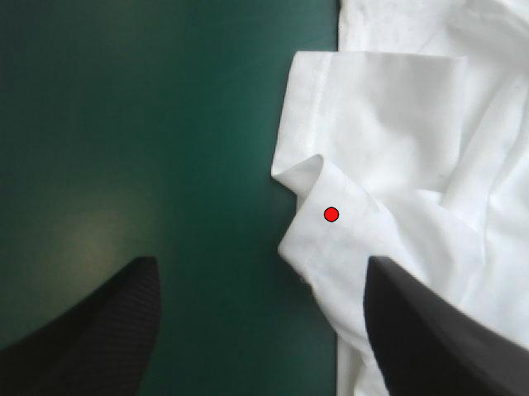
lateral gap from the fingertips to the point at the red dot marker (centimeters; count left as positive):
-3
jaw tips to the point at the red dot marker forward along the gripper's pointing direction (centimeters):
8
